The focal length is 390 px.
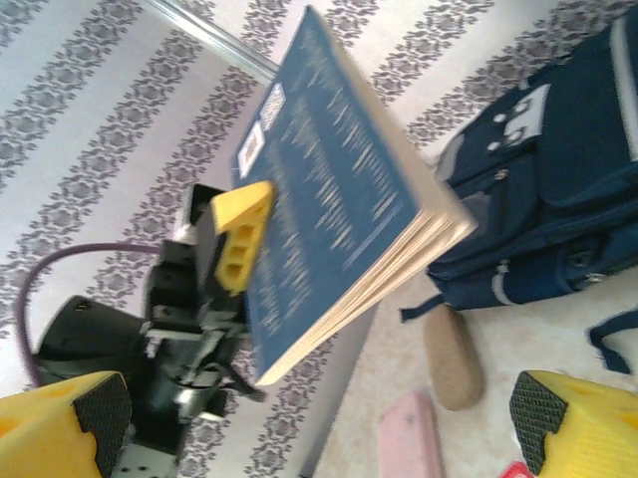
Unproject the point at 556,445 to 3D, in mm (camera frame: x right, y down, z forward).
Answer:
(48, 41, 78)

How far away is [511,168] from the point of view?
0.49 meters

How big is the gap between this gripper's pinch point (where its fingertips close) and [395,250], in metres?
0.06

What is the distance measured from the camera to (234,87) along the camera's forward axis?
0.85m

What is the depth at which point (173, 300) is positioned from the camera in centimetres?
24.3

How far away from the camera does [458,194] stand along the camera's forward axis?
0.58 m

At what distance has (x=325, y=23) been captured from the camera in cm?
22.0

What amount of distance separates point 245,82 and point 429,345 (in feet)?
2.20

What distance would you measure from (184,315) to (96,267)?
557 millimetres

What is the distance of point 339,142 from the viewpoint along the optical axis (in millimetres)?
177

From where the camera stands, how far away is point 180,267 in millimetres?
254

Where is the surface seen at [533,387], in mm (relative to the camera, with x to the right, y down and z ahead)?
(47, 31, 85)

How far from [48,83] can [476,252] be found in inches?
31.17

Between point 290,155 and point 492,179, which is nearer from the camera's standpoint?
point 290,155

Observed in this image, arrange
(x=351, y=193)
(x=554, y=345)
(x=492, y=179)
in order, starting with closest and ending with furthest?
(x=351, y=193)
(x=554, y=345)
(x=492, y=179)

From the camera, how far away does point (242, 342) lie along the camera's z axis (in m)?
0.26

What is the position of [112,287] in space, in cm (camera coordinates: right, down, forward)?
(-37.2, 7.9, 69.9)

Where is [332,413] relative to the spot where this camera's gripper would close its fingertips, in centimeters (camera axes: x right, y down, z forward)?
(2.7, 31.6, 71.2)

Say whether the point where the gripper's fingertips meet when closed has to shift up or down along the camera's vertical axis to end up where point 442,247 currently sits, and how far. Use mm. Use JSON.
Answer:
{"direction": "up", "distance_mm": 34}

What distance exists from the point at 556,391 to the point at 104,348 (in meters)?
0.28

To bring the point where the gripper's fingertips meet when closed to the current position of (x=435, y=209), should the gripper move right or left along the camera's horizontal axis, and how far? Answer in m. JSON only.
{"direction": "right", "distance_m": 0.037}

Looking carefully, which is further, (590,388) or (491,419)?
(491,419)

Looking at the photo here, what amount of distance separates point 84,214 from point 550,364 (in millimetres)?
749

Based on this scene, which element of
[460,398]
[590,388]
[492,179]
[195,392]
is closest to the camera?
[590,388]

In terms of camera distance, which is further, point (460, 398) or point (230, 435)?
point (230, 435)

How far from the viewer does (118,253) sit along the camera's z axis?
2.335 ft

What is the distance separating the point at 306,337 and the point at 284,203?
0.250ft
